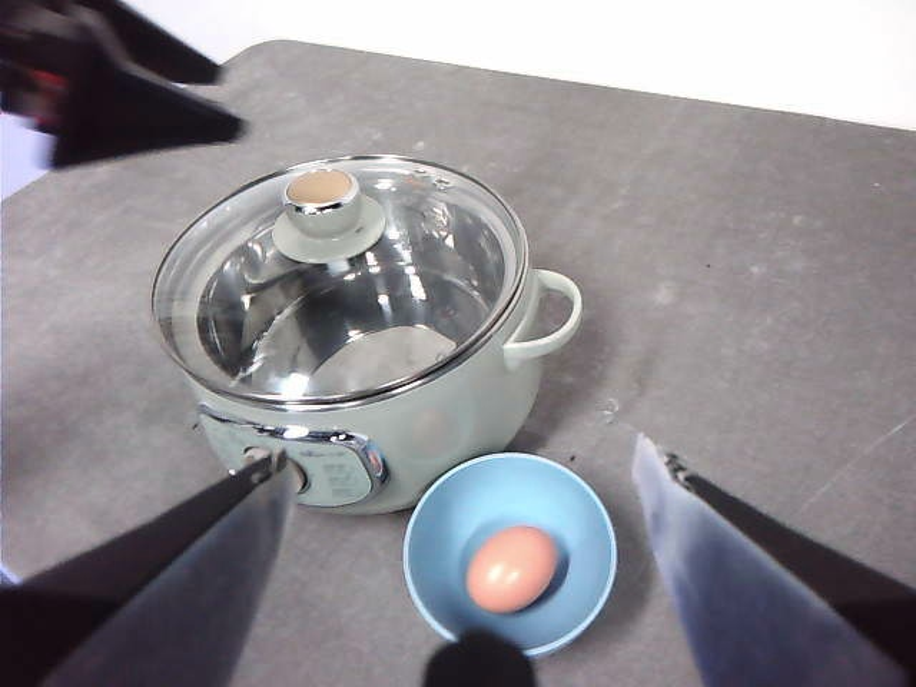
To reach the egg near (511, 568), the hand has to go right.
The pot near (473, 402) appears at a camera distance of 383mm.
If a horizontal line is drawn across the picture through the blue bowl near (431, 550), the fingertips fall above it.
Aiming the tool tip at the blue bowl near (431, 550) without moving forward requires 23mm left and 189mm down.
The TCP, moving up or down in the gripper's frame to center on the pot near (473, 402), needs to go 100mm down.
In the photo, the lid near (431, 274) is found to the left of the gripper.
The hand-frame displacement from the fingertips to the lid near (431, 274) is 29mm left, 60mm down and 370mm forward.
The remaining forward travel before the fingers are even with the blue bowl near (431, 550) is 206mm.
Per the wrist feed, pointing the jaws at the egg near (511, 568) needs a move down.
